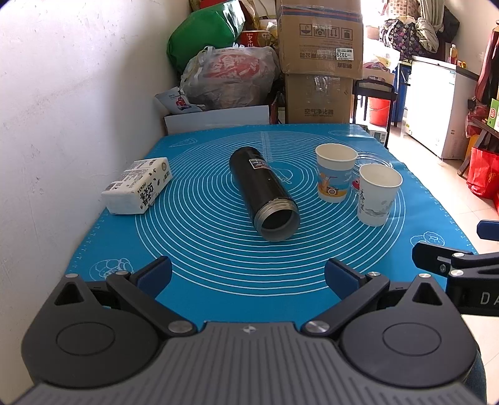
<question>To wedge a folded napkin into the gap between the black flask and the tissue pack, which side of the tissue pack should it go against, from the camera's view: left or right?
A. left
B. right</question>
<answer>B</answer>
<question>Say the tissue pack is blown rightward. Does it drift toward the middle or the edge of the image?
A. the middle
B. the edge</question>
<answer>A</answer>
